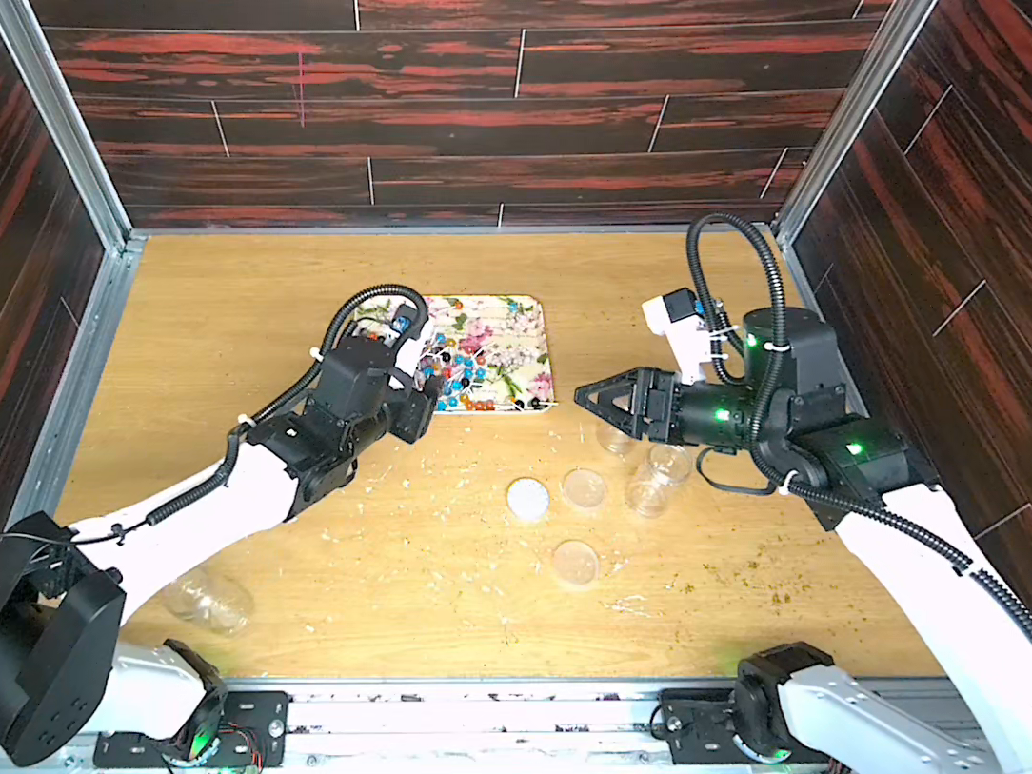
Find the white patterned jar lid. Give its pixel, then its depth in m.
(528, 501), 0.907 m
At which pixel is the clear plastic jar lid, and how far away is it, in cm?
(584, 489), 92.6 cm
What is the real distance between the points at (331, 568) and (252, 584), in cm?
9.8
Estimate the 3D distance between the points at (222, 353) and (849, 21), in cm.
100.6
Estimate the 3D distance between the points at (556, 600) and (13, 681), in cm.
59.9
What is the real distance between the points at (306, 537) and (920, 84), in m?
1.005
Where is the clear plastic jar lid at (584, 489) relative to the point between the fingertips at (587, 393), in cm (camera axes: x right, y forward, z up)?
4.5, 20.6, -15.6
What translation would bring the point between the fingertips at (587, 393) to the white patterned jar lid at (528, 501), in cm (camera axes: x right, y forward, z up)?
-3.1, 18.7, -16.5
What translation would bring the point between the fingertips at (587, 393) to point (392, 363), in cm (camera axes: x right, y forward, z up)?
-19.9, -6.5, 3.7
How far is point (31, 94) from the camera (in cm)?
99.8
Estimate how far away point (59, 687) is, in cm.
41.2
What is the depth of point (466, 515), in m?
0.905
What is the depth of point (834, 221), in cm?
112.7
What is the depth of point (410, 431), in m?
0.761
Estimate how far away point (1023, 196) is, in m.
0.764
